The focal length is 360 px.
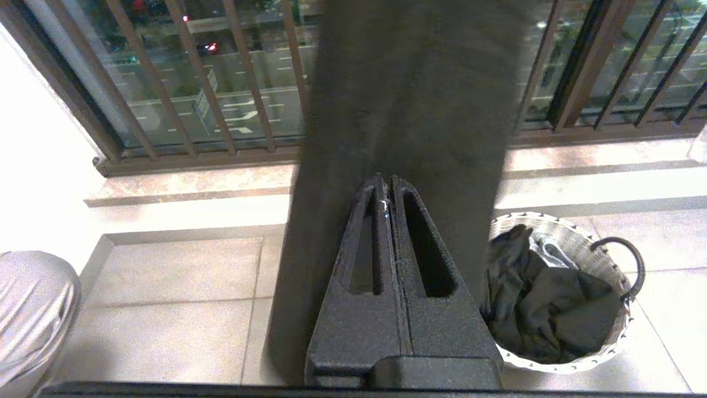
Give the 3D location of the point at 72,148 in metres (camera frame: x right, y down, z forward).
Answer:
(-0.857, -0.161, 1.070)

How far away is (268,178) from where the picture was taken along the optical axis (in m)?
1.12

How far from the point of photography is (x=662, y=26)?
915 mm

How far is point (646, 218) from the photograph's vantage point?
4.213ft

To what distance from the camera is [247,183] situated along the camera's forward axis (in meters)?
1.12

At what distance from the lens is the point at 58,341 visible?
58.3cm

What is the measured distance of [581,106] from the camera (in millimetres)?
1064

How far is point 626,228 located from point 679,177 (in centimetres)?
22.6

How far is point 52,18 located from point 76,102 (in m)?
0.21

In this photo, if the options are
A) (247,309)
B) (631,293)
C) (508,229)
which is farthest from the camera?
(247,309)

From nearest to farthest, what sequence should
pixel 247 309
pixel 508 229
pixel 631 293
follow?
1. pixel 631 293
2. pixel 508 229
3. pixel 247 309

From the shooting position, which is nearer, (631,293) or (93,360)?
(631,293)

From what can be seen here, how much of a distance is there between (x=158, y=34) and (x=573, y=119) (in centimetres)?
118.7

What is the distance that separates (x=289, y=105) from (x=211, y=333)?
0.74 metres

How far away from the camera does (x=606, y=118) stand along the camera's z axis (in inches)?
42.63

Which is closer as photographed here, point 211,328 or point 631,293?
point 631,293

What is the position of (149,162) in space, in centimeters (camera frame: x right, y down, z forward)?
(-65.3, -12.5, 112.7)

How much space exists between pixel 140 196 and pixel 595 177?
147.2cm

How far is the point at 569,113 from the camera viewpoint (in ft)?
3.50

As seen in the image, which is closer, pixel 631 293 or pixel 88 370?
pixel 631 293

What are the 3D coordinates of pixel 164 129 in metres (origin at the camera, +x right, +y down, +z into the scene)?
(-0.584, -0.222, 1.086)

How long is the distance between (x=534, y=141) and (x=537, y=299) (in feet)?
1.82

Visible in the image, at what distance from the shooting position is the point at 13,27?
2.774 ft
